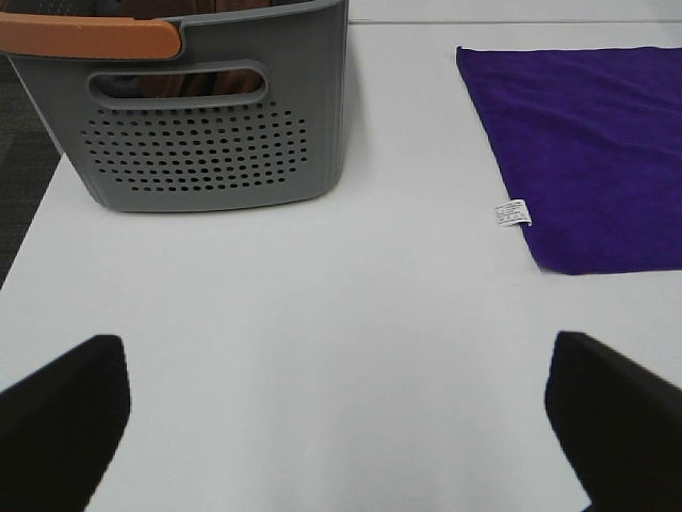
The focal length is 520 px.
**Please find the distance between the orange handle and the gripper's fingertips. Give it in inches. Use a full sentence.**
The gap from the gripper tips to the orange handle is around 12 in.

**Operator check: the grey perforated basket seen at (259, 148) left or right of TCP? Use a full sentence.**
With the gripper as reference, the grey perforated basket sits to the left.

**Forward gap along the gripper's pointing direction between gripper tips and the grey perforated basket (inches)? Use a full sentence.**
In the pointing direction, the distance still to close between the jaws and the grey perforated basket is 12 in.

